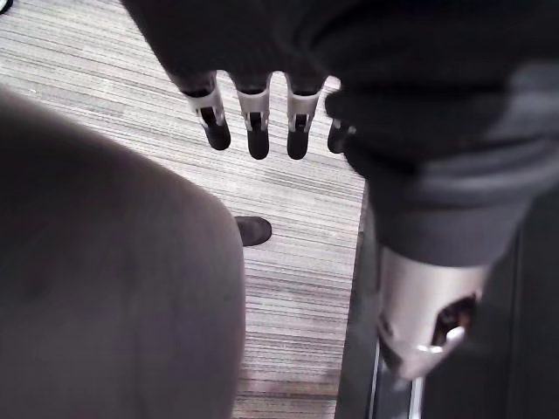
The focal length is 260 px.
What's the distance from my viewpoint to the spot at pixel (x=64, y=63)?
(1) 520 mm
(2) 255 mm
1
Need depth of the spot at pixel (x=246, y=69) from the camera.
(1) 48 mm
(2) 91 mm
2
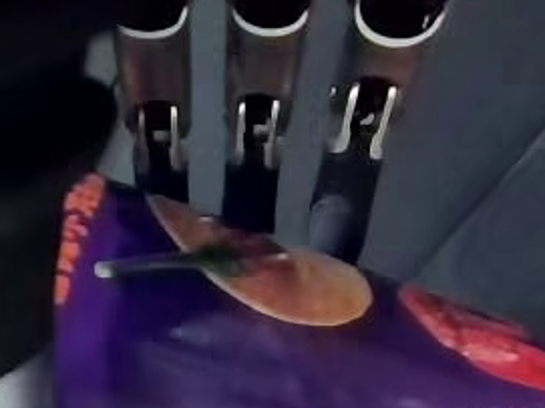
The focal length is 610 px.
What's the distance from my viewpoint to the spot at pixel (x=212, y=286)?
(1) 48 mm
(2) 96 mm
2
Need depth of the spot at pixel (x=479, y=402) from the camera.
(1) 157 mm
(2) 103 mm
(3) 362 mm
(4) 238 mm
2
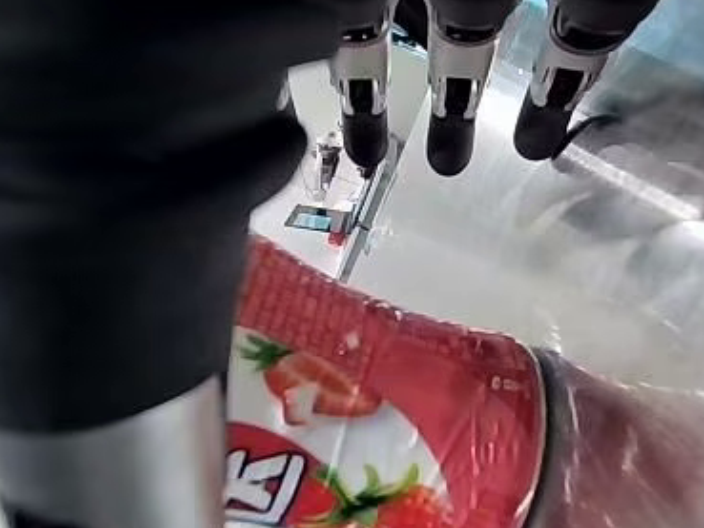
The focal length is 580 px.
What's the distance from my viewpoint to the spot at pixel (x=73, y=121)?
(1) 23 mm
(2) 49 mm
2
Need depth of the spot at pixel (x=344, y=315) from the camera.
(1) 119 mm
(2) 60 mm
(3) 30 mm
1
